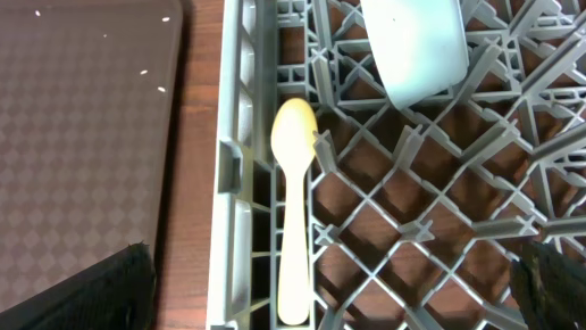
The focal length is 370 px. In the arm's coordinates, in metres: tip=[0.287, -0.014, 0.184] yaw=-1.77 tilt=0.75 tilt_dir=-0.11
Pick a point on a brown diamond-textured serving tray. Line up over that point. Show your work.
Brown diamond-textured serving tray: pixel (75, 43)
Where the gripper would land: (350, 267)
Error right in the image: about -0.262 m
Error up in the image: about 0.199 m
Image right, in the arm's axes = (cos(yaw), sin(yaw)) = (cos(-1.77), sin(-1.77)) = (-0.198, -0.980)
Image up, in the arm's axes = (-sin(yaw), cos(yaw)) = (0.980, -0.198)
Move = error right * image right + error up * image up = -0.262 * (-0.198, -0.980) + 0.199 * (0.980, -0.198) = (0.247, 0.217) m
Goal = tip + move = (0.287, -0.014) + (0.247, 0.217) = (0.534, 0.203) m
Distance to move = sqrt(0.247^2 + 0.217^2) = 0.329 m
Lined up already (within 0.02 m)? 0.329 >= 0.02, so no
